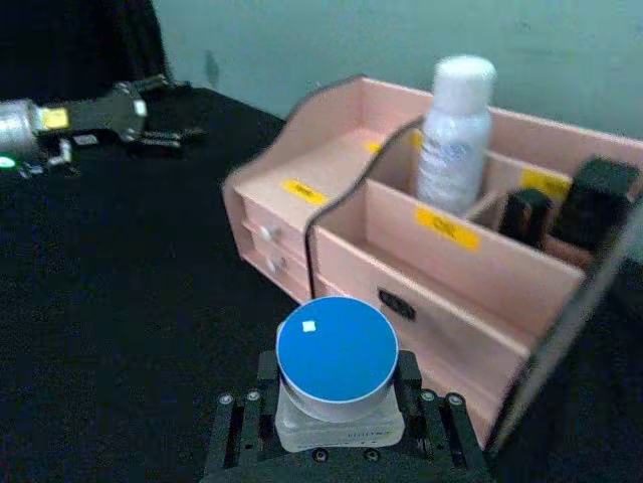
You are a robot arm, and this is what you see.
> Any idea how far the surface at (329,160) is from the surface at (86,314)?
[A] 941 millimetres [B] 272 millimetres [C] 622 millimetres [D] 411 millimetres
B
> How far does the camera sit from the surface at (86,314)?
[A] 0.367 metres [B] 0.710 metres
A
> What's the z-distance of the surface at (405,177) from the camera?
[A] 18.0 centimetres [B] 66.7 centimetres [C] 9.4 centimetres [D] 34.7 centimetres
D
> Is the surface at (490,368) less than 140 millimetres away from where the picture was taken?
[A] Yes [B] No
B
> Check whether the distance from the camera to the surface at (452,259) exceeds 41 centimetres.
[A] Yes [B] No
B
